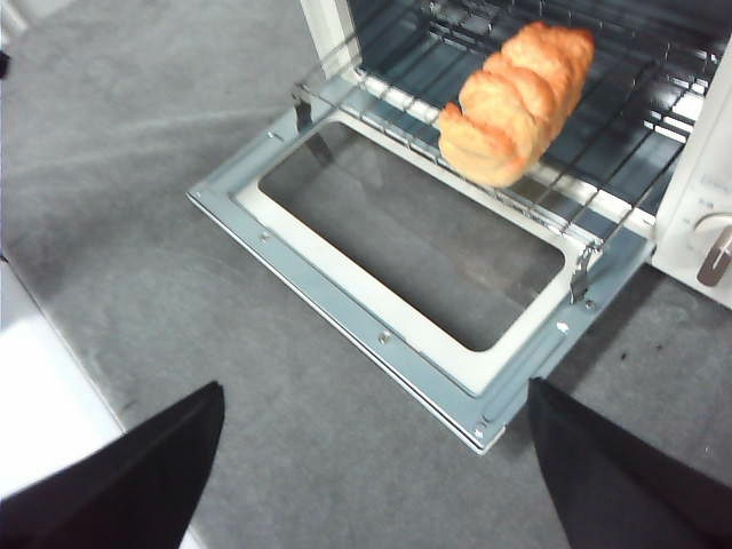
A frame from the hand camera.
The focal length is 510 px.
How far across, left or right, is the bread seen at (517, 102) from the jaws?
Answer: 0.081 m right, approximately.
How far across, left or right, is the oven from the jaws?
Answer: 0.065 m right, approximately.
What is the vertical displacement of the bread seen at (517, 102) from the gripper axis in the gripper's frame?
Answer: Should be 0.056 m up.
From where this photo was taken, how far away is the bread seen at (517, 102)?
Answer: It's about 0.298 m away.
